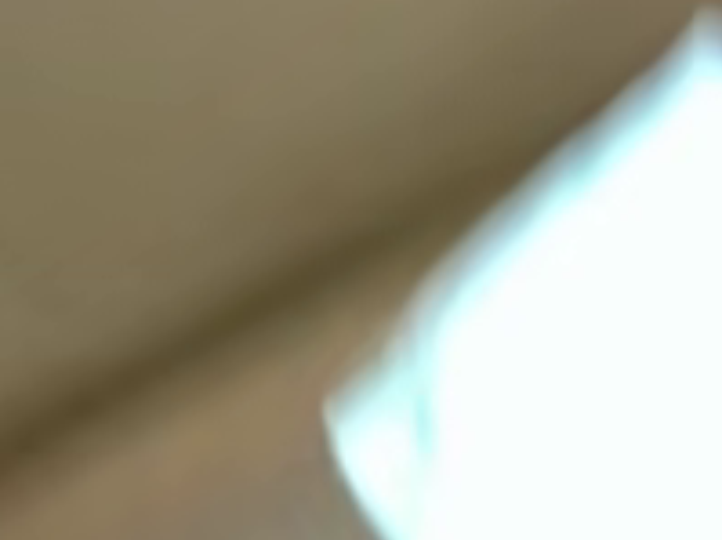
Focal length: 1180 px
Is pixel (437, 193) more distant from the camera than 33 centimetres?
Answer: yes
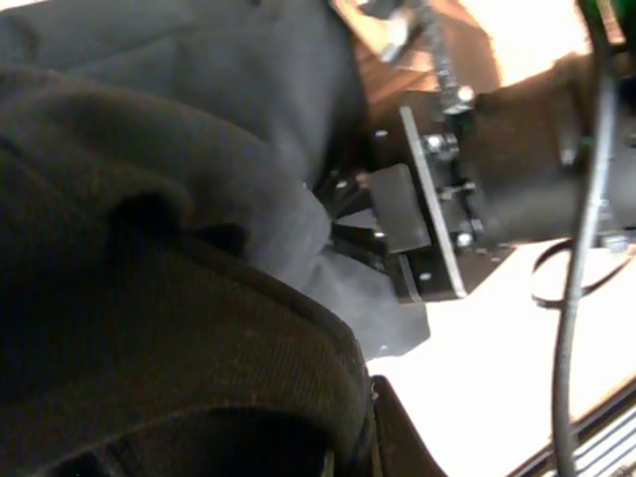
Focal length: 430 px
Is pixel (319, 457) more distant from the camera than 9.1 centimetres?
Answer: no
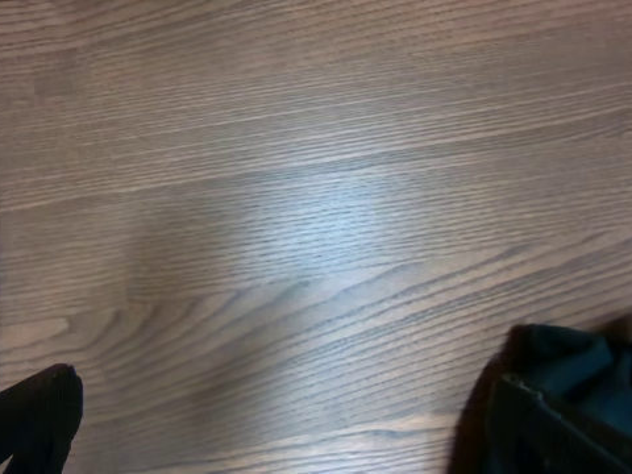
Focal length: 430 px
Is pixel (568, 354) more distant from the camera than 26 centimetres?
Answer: yes
